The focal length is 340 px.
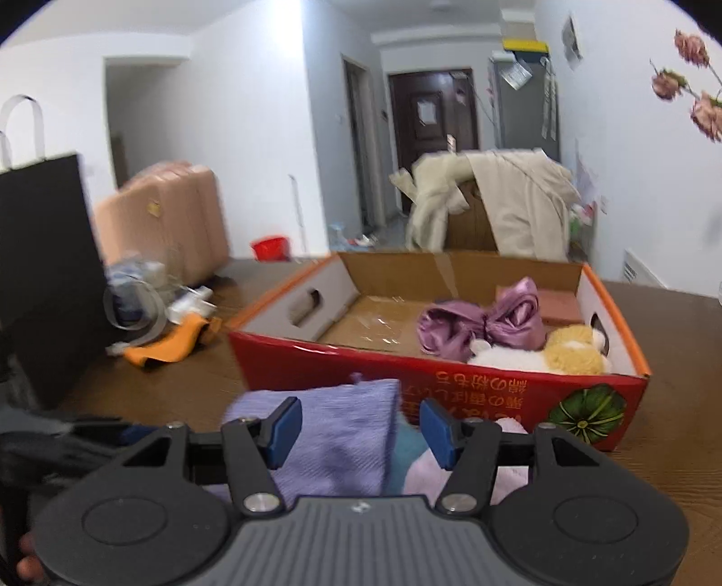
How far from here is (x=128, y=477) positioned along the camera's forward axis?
5.4 centimetres

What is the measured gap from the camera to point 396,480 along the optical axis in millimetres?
159

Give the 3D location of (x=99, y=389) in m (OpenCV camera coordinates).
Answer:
(-0.340, 0.081, 0.328)

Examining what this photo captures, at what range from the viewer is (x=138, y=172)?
3.19m

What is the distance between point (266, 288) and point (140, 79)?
4.28 metres

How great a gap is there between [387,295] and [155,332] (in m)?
0.35

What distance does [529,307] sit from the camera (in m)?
0.26

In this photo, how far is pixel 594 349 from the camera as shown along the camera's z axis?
21.2cm

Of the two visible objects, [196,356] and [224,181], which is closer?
[196,356]

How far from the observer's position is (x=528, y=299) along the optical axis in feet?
0.85

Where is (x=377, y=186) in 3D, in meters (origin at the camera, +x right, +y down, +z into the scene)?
(0.167, -1.732, 3.926)

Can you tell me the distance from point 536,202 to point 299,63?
2.41 m

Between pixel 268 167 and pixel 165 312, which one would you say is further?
pixel 268 167

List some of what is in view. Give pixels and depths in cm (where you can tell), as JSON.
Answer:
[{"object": "pouch", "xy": [343, 428], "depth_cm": 17.9}, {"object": "purple satin bow", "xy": [488, 322], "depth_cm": 28.8}, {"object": "beige coat", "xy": [492, 199], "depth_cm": 90.8}, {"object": "black paper bag", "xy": [41, 271]}, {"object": "box", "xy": [451, 383], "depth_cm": 21.0}]

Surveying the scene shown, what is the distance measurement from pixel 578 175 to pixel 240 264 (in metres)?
2.14

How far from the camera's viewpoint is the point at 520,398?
0.641 ft

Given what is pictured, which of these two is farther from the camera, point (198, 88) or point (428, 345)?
point (198, 88)

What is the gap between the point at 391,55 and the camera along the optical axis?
138.21 inches
